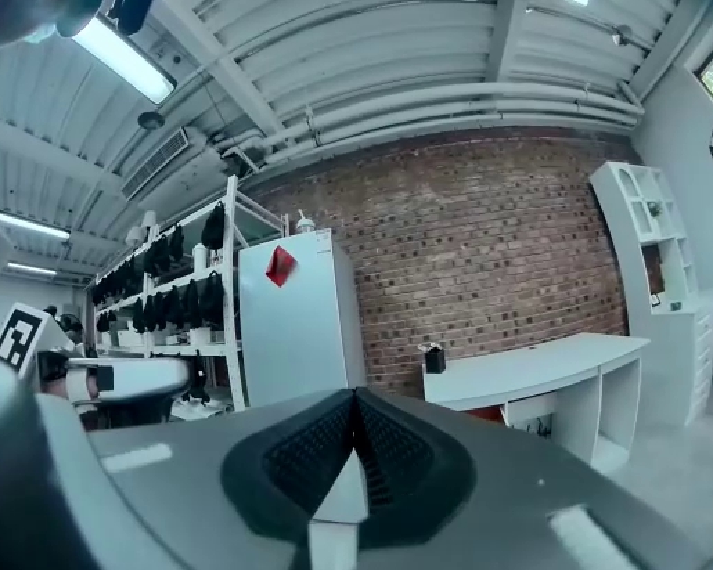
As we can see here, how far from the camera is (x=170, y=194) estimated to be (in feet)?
5.497

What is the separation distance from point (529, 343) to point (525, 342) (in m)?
0.034

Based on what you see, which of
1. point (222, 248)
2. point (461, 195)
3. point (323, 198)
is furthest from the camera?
point (323, 198)

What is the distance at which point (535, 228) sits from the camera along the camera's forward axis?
1.188 m

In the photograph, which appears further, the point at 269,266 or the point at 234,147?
the point at 234,147

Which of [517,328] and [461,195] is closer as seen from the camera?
[517,328]

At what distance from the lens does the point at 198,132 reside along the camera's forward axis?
1.288 metres

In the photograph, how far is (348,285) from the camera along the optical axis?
1.159 m

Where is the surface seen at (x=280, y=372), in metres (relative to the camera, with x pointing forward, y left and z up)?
(0.875, 0.348, -0.402)

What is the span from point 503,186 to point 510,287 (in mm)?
755

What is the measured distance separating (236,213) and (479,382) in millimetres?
1654

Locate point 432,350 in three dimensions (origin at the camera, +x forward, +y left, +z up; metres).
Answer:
(1.095, -0.427, -0.368)

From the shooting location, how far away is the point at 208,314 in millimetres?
888

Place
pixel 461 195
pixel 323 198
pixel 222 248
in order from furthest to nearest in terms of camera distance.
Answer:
pixel 323 198
pixel 461 195
pixel 222 248

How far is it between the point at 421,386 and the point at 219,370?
1707 mm

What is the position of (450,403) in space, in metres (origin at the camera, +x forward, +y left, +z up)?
(0.735, -0.383, -0.480)

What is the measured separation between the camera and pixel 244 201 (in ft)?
3.851

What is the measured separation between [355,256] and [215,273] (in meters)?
0.922

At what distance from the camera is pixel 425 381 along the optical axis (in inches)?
37.90

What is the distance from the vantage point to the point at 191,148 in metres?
1.313

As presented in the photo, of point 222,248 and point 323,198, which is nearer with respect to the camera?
point 222,248

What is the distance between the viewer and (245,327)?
941mm

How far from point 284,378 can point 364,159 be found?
1.688 metres
